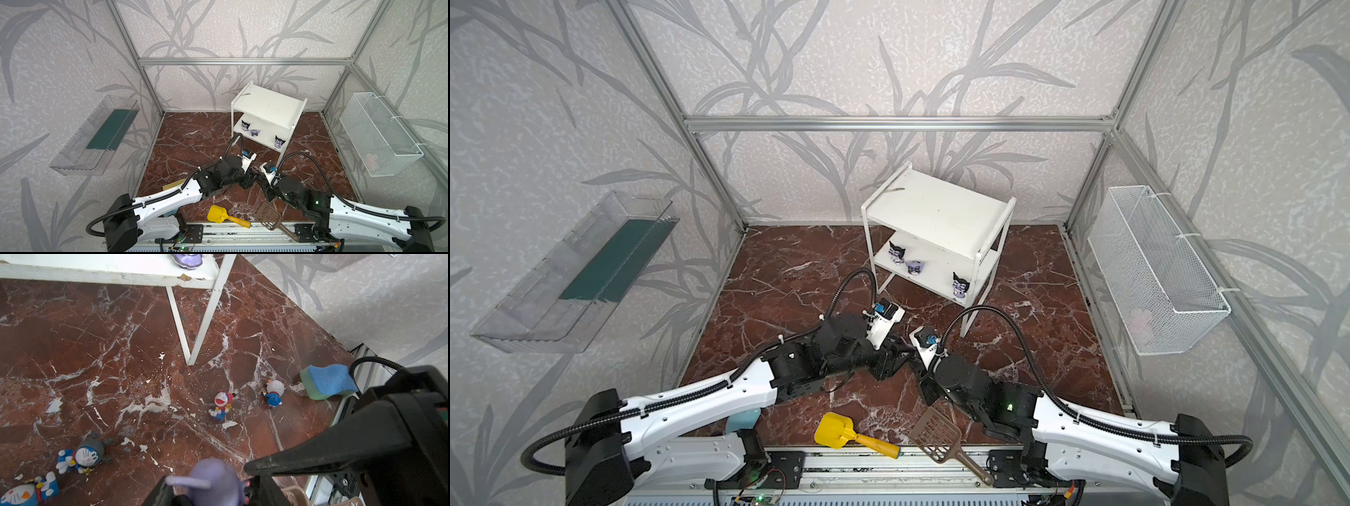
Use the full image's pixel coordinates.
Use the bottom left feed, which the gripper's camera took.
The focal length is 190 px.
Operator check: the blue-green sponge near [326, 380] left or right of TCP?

Right.

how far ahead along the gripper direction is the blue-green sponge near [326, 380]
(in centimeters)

27.8 cm.

